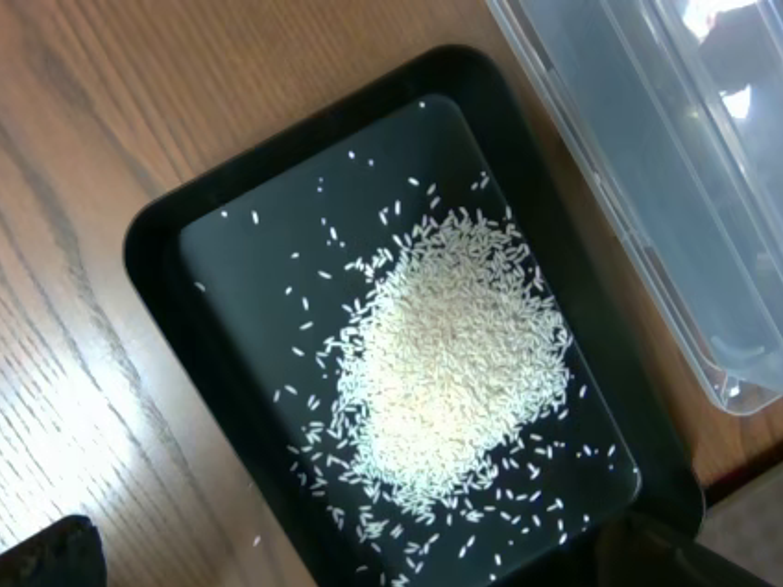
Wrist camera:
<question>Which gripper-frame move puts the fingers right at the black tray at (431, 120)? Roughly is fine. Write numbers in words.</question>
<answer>forty-two millimetres right, thirty-five millimetres up, two hundred forty-five millimetres forward</answer>
